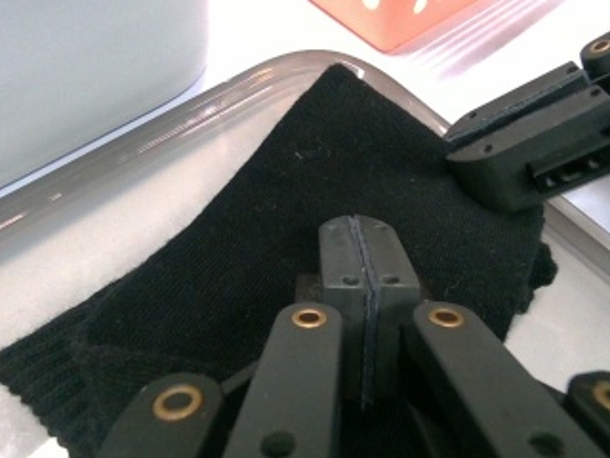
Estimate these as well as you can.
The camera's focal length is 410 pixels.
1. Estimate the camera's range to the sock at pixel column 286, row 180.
I'd say 0.110 meters.
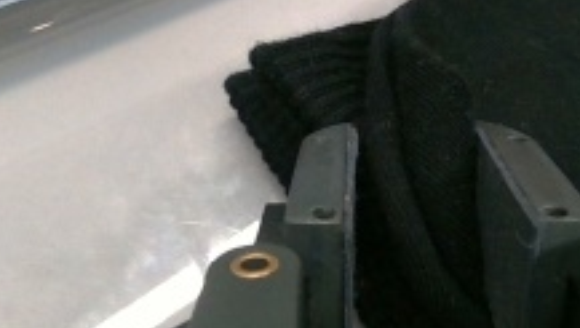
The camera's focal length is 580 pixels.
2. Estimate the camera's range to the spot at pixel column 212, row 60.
I'd say 0.141 meters.
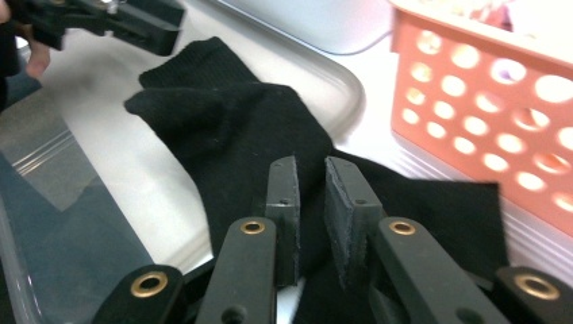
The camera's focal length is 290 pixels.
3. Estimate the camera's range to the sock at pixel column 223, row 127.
I'd say 0.185 meters.
